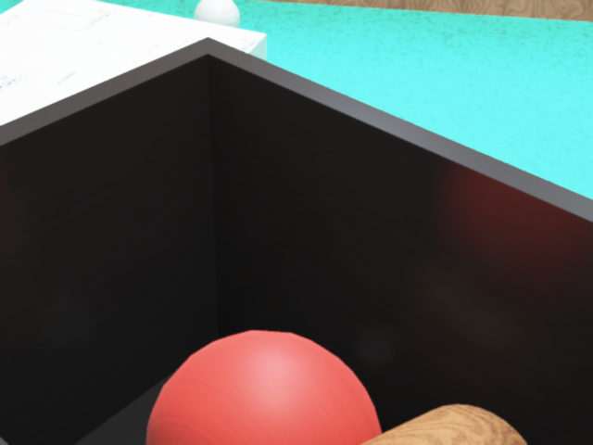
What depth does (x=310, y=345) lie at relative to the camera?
0.290 metres

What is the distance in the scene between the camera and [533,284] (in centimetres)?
30.9

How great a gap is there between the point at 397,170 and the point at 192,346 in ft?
0.580

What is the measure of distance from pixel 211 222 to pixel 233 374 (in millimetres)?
161

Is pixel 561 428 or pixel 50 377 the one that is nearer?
pixel 561 428

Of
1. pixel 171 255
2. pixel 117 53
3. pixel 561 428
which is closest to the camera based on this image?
pixel 561 428

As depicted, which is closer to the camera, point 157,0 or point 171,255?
point 171,255

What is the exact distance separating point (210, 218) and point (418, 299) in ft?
0.387

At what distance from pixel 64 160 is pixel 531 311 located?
183 mm

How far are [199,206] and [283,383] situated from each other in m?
0.160

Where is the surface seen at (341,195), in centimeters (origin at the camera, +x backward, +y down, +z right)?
(-35.5, -1.1, 1.8)

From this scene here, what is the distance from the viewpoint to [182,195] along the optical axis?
15.65 inches

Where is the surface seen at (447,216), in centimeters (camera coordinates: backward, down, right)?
(-32.1, -0.2, 5.5)

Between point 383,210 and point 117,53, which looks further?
point 117,53

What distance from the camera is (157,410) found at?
0.282 meters

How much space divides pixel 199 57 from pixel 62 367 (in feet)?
0.482

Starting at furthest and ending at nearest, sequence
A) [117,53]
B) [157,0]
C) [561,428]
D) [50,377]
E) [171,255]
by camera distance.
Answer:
[157,0]
[117,53]
[171,255]
[50,377]
[561,428]

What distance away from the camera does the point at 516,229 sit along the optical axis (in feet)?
0.994

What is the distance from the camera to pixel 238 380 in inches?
10.54

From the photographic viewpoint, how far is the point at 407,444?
234 mm

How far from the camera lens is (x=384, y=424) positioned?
405 mm

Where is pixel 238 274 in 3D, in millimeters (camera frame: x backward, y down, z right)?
(-430, 26, -28)

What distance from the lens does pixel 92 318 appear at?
1.262 ft
